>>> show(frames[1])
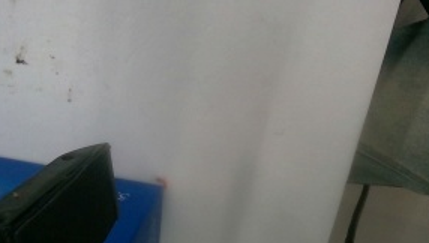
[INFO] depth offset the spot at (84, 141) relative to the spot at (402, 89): -7.6 centimetres
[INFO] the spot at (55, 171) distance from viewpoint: 7.8 centimetres
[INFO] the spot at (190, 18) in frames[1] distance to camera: 23.1 centimetres
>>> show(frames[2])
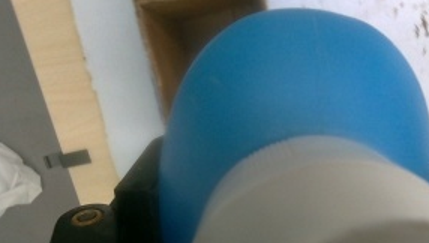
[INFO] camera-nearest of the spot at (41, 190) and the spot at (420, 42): the spot at (420, 42)
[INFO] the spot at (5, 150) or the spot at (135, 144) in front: the spot at (135, 144)
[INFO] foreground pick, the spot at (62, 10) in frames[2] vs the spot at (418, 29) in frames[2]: the spot at (418, 29) in frames[2]
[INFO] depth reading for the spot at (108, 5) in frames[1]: 23.5 centimetres
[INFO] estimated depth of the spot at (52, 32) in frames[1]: 24.4 centimetres
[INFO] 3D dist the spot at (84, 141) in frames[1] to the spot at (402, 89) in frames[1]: 31.8 centimetres
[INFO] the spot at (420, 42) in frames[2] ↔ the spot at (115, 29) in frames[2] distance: 38.8 centimetres
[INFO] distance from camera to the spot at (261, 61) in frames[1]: 23.3 centimetres
